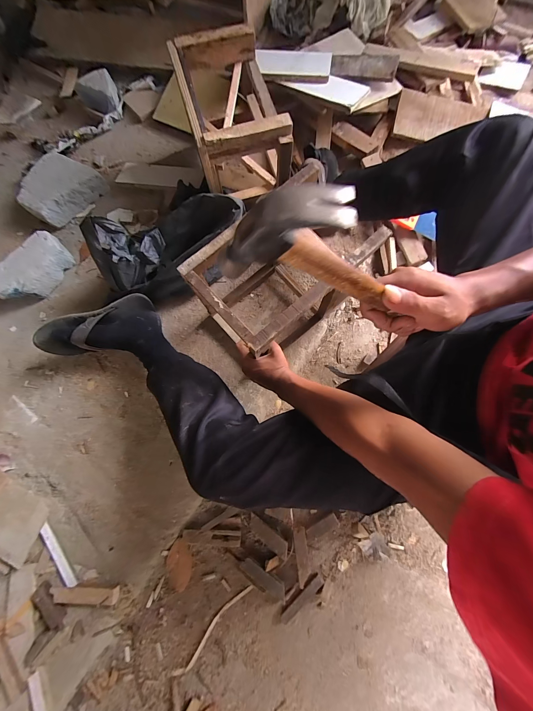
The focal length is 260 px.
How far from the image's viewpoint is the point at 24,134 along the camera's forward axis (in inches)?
34.81

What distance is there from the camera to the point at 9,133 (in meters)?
0.89

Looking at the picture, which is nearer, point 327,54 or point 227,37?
point 227,37

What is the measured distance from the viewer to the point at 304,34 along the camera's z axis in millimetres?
944

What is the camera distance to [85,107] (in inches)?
34.89

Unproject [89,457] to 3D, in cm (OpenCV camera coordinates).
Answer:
(-43.6, 25.0, 64.8)

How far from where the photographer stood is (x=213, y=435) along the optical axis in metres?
0.41

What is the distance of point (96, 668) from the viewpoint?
1.868 feet

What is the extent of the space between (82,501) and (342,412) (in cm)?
66.2

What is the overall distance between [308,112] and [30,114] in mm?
943

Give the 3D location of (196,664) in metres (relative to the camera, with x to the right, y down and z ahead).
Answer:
(-0.151, 0.669, 0.572)

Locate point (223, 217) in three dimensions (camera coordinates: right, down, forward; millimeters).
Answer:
(-101, -326, 625)

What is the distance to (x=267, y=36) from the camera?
937mm

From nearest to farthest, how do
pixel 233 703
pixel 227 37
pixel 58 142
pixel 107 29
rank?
pixel 233 703 → pixel 227 37 → pixel 58 142 → pixel 107 29

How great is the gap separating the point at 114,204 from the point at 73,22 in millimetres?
724

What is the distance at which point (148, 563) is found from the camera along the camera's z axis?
1.967 feet

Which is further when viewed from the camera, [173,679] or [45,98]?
[45,98]

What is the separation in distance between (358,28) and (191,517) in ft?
5.28

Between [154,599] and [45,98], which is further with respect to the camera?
[45,98]

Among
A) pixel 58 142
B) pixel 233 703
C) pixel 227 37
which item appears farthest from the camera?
pixel 58 142

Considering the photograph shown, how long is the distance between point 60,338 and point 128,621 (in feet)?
2.15

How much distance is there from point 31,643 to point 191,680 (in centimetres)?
33.8

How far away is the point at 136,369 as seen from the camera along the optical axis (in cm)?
70.0
